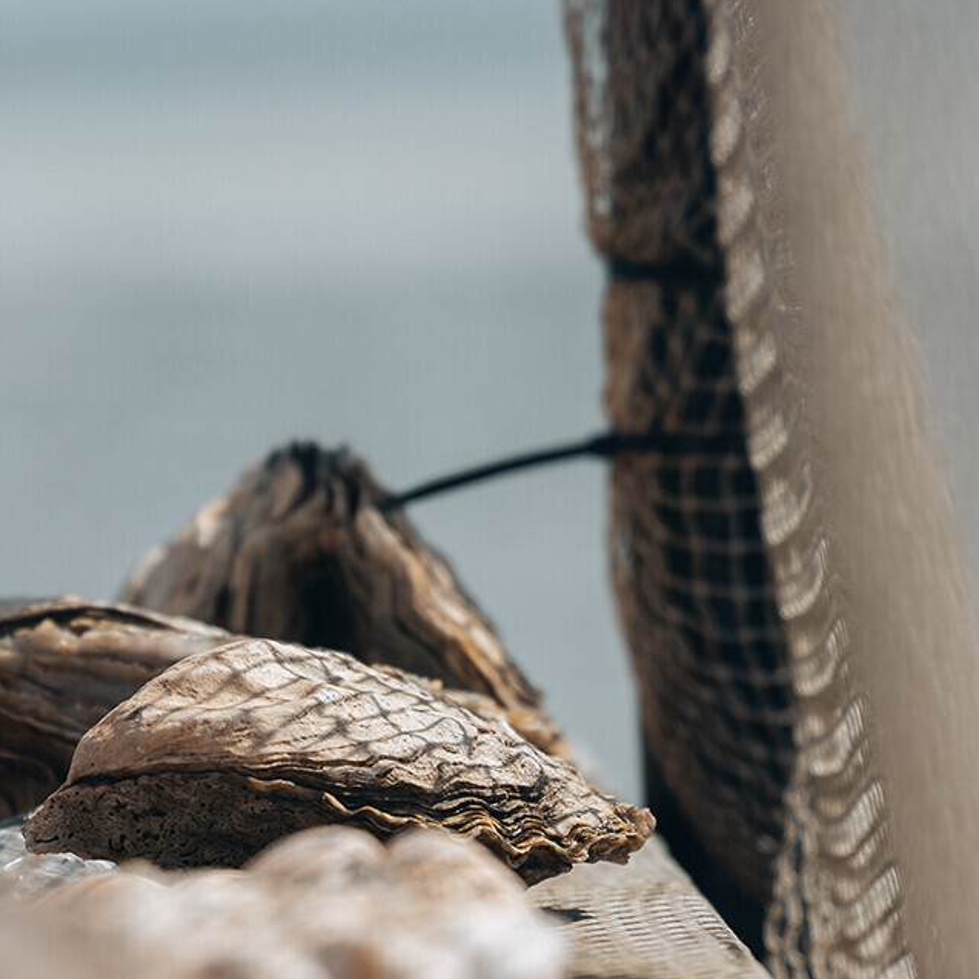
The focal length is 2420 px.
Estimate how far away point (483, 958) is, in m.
0.26
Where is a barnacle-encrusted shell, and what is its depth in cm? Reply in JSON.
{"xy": [315, 766], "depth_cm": 35.2}
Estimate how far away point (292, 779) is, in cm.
35.1
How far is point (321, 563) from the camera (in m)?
0.50
